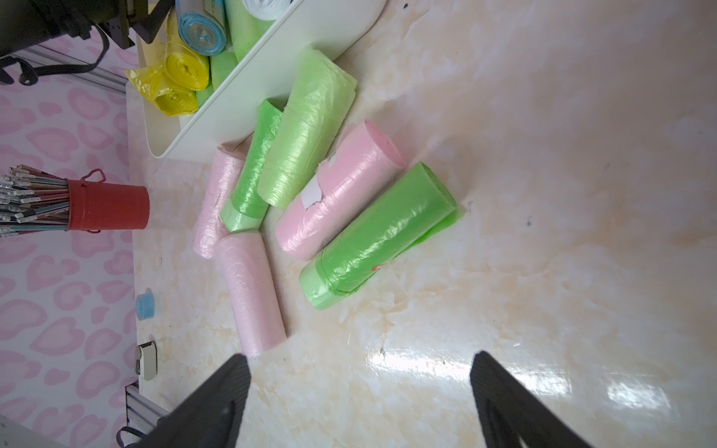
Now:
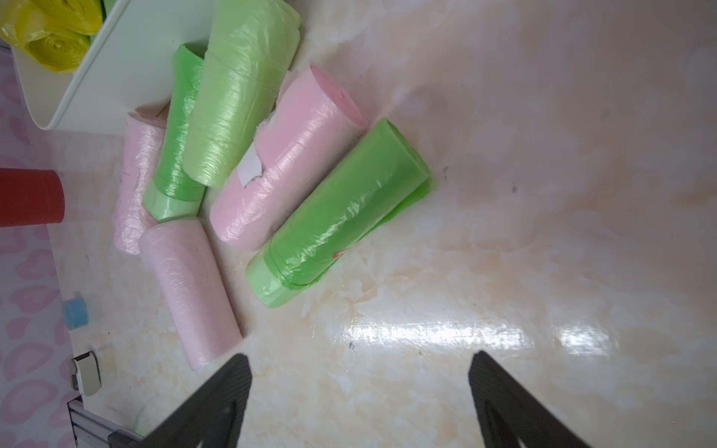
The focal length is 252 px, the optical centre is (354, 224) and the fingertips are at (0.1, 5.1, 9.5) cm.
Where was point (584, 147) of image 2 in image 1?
[589, 191]
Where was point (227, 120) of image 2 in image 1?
[295, 157]
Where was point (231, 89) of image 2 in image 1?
[301, 135]
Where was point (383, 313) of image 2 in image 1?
[412, 324]
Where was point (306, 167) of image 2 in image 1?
[355, 196]
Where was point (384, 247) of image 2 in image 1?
[415, 265]
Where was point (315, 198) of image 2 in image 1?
[360, 221]
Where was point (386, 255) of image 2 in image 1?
[416, 273]
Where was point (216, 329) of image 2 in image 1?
[267, 326]
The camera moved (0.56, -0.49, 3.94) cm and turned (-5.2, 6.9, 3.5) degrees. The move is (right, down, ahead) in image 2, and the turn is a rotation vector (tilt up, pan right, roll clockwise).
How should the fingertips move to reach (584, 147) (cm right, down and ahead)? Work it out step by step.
Match in image 1: (589, 191)
Lens distortion: small
With the camera's turn undone = (589, 191) rotated by (5.2, -6.9, -3.5) degrees = (538, 159)
Disparity in x = 538 - 584 = -46 px
Pixels from centre = 538 - 354 = 184 px
Depth = (focal length × move right - pixels from centre × move ahead) / disparity = (252 × 0.56 - 184 × 3.94) / (-46) = (141.12 - 724.96) / (-46) = -583.84 / (-46) = 12.7 cm
Right of the camera ≈ 11.6 cm
Down from the camera ≈ -3.7 cm
From the fingertips = (right, down, depth) - fingertips = (11.6, -3.7, 12.7) - (0.1, 5.1, 9.5) = (11.5, -8.8, 3.2) cm
Is that point where the fingertips would close? no
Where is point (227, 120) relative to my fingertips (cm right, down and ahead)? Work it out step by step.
Match in image 1: (295, 157)
Lens distortion: small
With the camera's turn undone = (295, 157) rotated by (5.2, -6.9, -3.5) degrees = (255, 134)
Disparity in x = 255 - 227 = 28 px
Pixels from centre = 255 - 354 = -99 px
Depth = (focal length × move right - pixels from centre × move ahead) / disparity = (252 × 0.56 - (-99) × 3.94) / 28 = (141.12 - (-390.06)) / 28 = 531.18 / 28 = 19.0 cm
Right of the camera ≈ -9.6 cm
Down from the camera ≈ -7.4 cm
From the fingertips = (right, down, depth) - fingertips = (-9.6, -7.4, 19.0) - (0.1, 5.1, 9.5) = (-9.7, -12.5, 9.5) cm
Is that point where the fingertips would close? no
